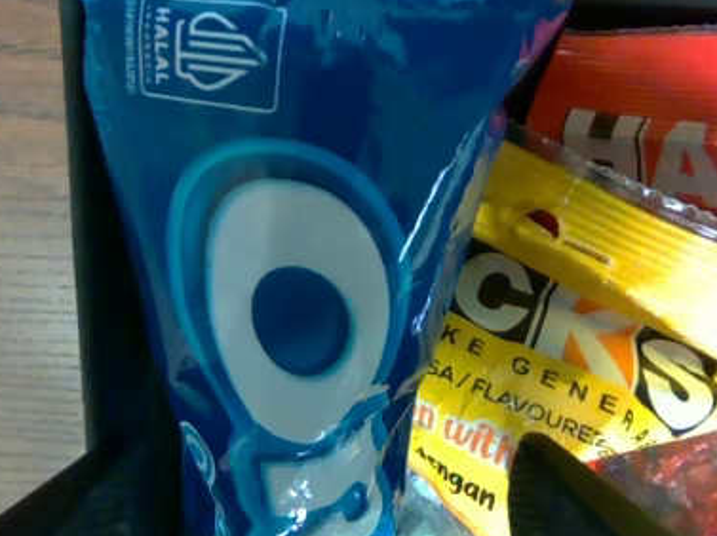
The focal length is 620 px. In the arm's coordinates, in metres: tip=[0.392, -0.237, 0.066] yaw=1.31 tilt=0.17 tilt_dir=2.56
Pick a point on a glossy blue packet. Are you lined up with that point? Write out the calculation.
Glossy blue packet: at (314, 35)
Where the gripper would land: (319, 464)
Gap right in the picture ≈ -0.002 m
Gap up in the picture ≈ 0.062 m
Picture right, in the arm's axes = (cos(yaw), sin(yaw)) = (cos(1.31), sin(1.31)) = (0.258, 0.966)
Picture up, in the arm's axes = (-sin(yaw), cos(yaw)) = (-0.966, 0.258)
Move = gap right × picture right + gap up × picture up = -0.002 × (0.258, 0.966) + 0.062 × (-0.966, 0.258) = (-0.060, 0.014) m
Goal = tip + move = (0.392, -0.237) + (-0.060, 0.014) = (0.332, -0.223) m
Distance to move = √((-0.060)² + 0.014²) = 0.062 m
Lined up (within 0.02 m)? 0.062 ≥ 0.02, so no
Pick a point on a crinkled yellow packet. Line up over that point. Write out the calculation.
Crinkled yellow packet: at (645, 324)
Where the gripper would land: (319, 464)
Gap right in the picture ≈ 0.054 m
Gap up in the picture ≈ 0.018 m
Picture right, in the arm's axes = (cos(yaw), sin(yaw)) = (cos(1.31), sin(1.31)) = (0.258, 0.966)
Picture up, in the arm's axes = (-sin(yaw), cos(yaw)) = (-0.966, 0.258)
Move = gap right × picture right + gap up × picture up = 0.054 × (0.258, 0.966) + 0.018 × (-0.966, 0.258) = (-0.003, 0.057) m
Goal = tip + move = (0.392, -0.237) + (-0.003, 0.057) = (0.389, -0.180) m
Distance to move = √((-0.003)² + 0.057²) = 0.057 m
Lined up before the move (within 0.02 m)? 0.057 ≥ 0.02, so no
